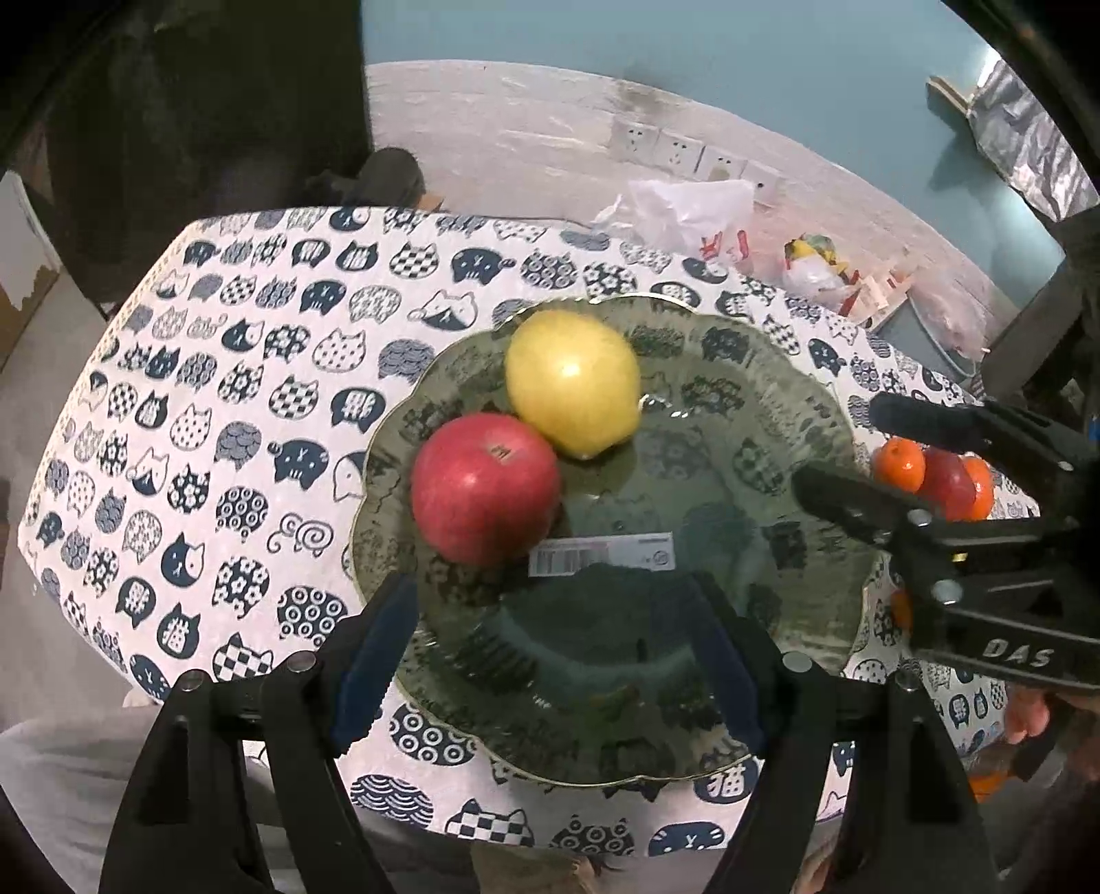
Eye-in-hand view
With axes x right, y down, z forward, give the vector in centimeters that goes from the camera to the small white label.

(0.8, 4.7, 21.1)

Determine the 3D coordinates of the red apple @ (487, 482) in the camera frame, defined as x right, y down, z forward, and express them in centimeters.

(-2.4, 0.7, 17.0)

